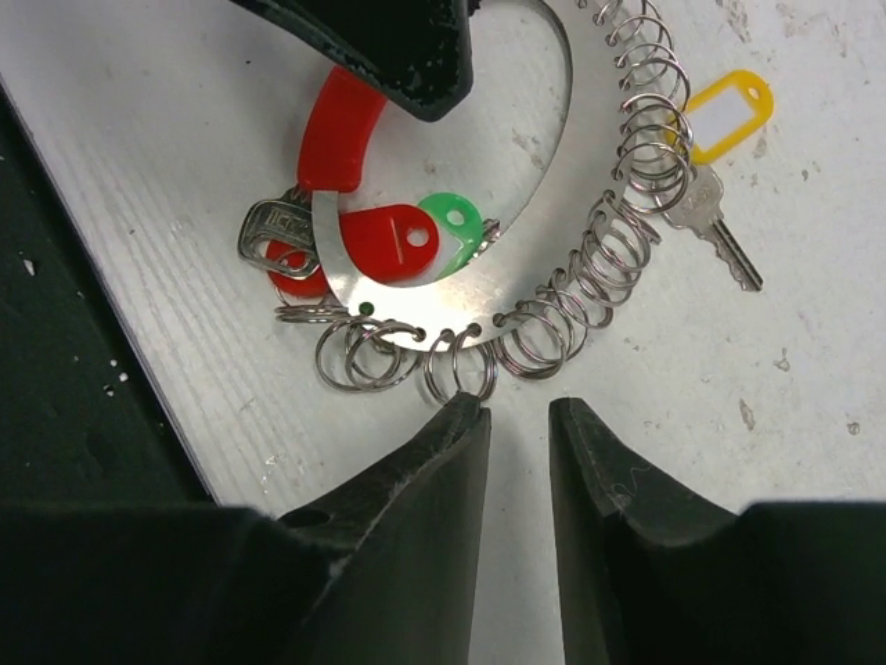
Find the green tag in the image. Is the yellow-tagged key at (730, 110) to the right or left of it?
right
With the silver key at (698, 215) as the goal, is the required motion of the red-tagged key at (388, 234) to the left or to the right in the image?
right
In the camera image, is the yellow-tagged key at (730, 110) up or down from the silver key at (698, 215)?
up
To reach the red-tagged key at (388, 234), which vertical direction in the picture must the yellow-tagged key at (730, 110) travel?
down
